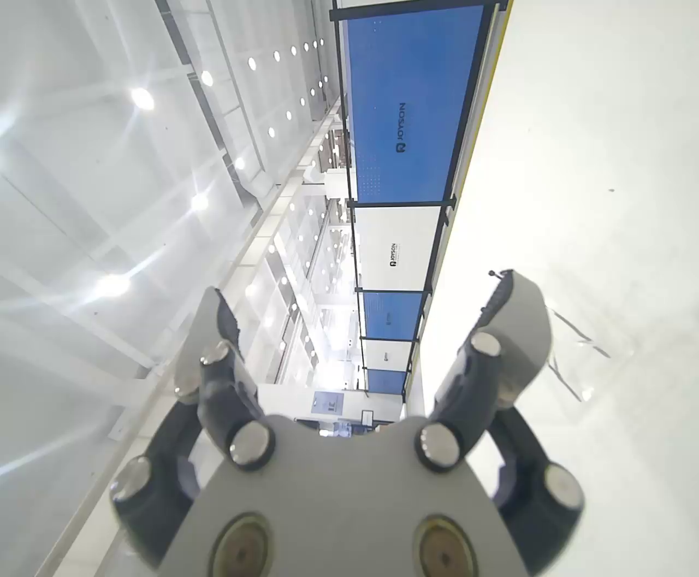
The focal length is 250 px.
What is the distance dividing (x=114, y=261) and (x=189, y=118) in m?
2.12

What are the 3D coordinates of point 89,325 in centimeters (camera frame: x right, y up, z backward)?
(-283.3, -56.5, -247.3)

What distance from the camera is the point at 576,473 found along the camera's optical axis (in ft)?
0.61

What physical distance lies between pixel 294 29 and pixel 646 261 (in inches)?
289.23

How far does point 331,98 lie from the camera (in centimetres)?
665.3

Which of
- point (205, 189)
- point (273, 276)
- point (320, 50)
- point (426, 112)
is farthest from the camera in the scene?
point (320, 50)

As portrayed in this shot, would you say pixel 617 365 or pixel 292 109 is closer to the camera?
pixel 617 365

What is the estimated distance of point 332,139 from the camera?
19.993 ft

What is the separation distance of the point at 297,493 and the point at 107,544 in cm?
402.7

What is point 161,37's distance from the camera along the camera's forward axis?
9.507 feet

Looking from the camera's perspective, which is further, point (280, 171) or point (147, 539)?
point (280, 171)

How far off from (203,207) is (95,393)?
8.214 ft

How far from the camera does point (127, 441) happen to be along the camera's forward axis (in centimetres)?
279.8

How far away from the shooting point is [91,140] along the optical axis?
2376 mm

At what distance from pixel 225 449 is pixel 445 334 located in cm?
59.5

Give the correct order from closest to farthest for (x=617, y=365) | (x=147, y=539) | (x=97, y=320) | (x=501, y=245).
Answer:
(x=147, y=539), (x=617, y=365), (x=501, y=245), (x=97, y=320)

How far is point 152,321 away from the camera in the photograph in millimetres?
3048

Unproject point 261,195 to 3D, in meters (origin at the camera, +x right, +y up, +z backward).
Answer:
(-2.078, 1.452, -4.723)

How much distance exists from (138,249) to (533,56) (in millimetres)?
3835

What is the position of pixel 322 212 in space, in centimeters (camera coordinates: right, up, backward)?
(-111.9, 143.0, -599.8)

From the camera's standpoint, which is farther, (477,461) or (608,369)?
(477,461)

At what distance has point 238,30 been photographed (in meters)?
3.85

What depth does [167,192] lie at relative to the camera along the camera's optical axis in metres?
3.10
